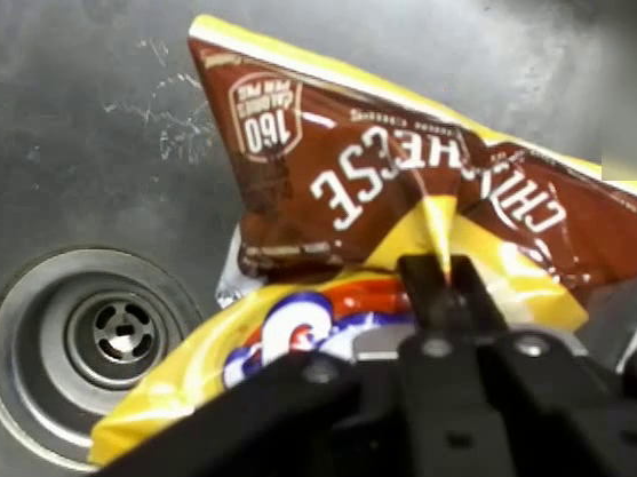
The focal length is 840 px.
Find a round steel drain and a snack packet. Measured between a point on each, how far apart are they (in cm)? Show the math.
Round steel drain: pixel (97, 312), depth ≈ 43.3 cm
Snack packet: pixel (382, 179), depth ≈ 18.0 cm
Difference across the image ≈ 12.9 cm
Depth difference = 43.3 − 18.0 = 25.3 cm
Straight-line distance = √(difference across the image² + depth difference²) = √(12.9² + 25.3²) = 28.4 cm
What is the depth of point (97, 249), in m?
0.41
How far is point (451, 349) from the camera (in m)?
0.13
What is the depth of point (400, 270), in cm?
16.2
